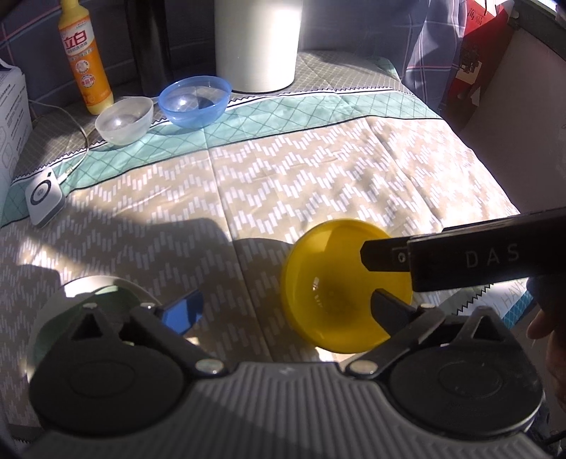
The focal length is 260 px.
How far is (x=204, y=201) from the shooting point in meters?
0.27

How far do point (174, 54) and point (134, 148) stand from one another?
0.26m

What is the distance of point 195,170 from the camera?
296 mm

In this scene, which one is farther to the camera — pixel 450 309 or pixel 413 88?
pixel 413 88

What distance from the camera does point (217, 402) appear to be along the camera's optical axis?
4.6 centimetres

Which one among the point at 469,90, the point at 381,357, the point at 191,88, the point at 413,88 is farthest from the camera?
the point at 469,90

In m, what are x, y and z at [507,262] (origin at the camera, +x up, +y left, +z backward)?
(-0.014, -0.085, -0.074)

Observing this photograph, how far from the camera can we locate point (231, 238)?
0.25 meters

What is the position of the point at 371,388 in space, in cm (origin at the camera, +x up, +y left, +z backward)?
(-3.8, -2.0, -5.1)

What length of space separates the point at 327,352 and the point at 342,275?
0.243 ft

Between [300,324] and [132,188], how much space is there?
248mm

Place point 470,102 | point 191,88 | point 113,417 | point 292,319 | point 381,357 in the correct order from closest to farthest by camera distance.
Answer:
point 113,417 → point 381,357 → point 292,319 → point 191,88 → point 470,102

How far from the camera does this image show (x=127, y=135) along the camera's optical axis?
0.938 feet

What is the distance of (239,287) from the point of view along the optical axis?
0.23 m

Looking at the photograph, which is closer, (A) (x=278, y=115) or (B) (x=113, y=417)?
(B) (x=113, y=417)

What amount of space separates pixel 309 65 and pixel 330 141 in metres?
0.26

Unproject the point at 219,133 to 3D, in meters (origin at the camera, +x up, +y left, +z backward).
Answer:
(0.126, 0.089, -0.335)

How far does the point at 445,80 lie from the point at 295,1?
0.71m

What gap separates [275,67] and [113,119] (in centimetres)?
26.9

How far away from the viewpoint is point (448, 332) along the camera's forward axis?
77 mm

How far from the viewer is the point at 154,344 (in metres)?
0.07

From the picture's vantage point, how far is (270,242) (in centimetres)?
25.3

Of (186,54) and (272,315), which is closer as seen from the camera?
(272,315)
